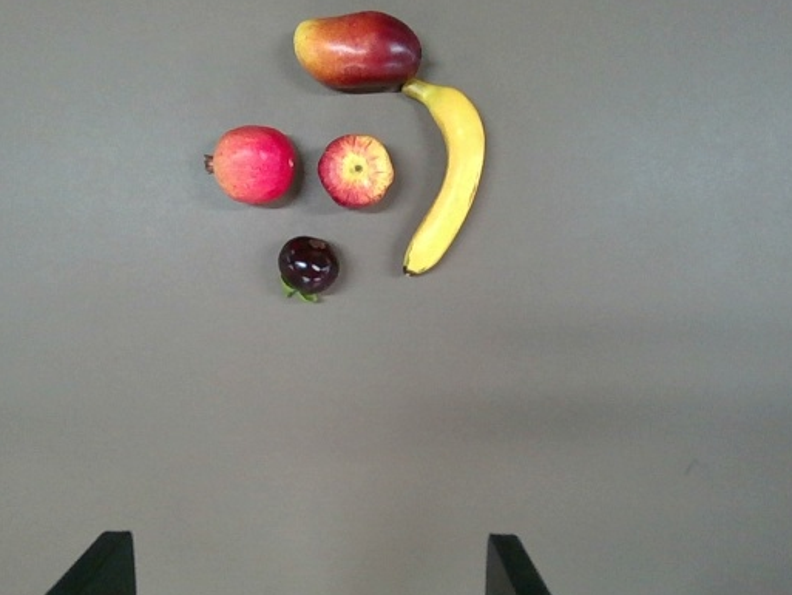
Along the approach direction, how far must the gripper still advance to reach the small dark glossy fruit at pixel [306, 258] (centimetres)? 43.2 centimetres
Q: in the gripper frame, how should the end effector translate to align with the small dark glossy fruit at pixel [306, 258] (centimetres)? Left 3.1 centimetres; up 10.3 centimetres
